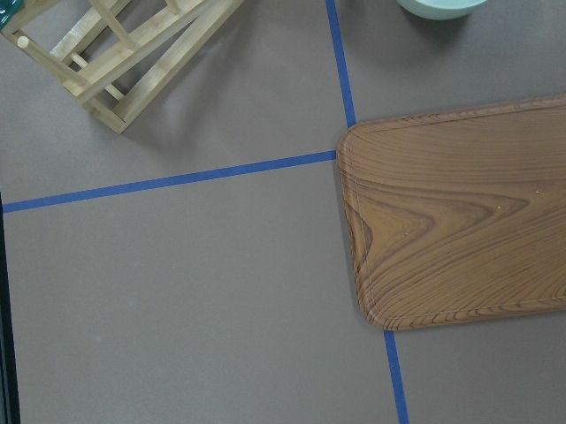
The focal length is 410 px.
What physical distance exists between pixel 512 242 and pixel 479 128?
120 millimetres

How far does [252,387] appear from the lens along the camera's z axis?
420 millimetres

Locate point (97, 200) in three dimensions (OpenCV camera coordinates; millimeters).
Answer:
(-203, -16, 450)

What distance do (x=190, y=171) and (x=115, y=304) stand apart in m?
0.16

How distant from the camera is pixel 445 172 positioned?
0.42m

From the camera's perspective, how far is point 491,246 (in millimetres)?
410

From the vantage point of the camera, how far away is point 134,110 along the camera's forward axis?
1.457 ft

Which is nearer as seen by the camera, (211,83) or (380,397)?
(380,397)

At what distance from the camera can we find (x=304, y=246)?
1.416 feet

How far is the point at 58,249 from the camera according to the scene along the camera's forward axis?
0.45 meters

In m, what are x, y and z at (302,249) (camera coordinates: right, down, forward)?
(0.020, 0.037, 0.431)

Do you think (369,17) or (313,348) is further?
(369,17)

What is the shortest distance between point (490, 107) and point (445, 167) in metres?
0.08

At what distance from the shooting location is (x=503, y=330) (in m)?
0.41

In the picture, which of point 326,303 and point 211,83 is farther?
point 211,83

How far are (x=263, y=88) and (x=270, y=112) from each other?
0.03 m

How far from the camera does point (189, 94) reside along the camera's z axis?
1.498ft

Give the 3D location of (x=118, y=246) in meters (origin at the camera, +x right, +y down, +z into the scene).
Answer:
(-0.178, 0.035, 0.443)

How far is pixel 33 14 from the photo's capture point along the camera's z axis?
1.272ft

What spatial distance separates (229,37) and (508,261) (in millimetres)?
379
